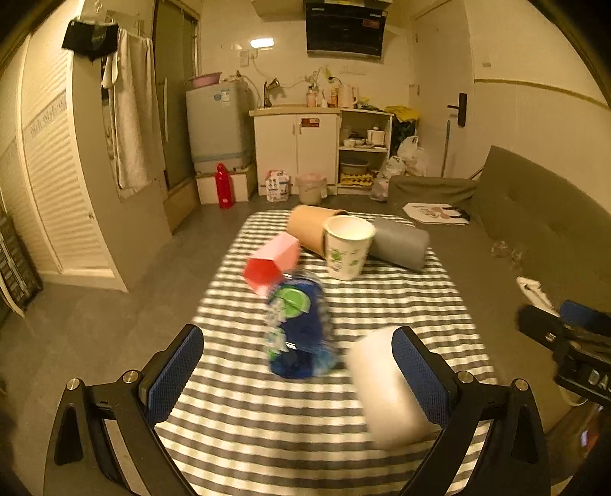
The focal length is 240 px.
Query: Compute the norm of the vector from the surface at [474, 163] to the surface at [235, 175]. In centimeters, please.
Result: approx. 186.7 cm
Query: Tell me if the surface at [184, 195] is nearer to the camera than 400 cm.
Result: yes
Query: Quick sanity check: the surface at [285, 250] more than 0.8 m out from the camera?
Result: no
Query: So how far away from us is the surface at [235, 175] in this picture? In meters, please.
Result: approx. 1.904 m
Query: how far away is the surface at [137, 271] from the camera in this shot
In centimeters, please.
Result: approx. 115.7 cm
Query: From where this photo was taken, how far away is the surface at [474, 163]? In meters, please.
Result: approx. 1.115 m
